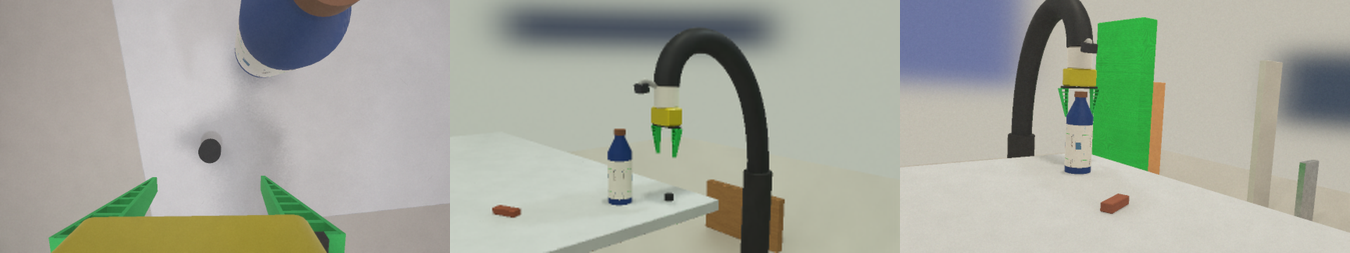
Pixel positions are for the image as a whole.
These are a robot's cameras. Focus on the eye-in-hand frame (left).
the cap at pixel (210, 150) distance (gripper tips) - 0.103 m
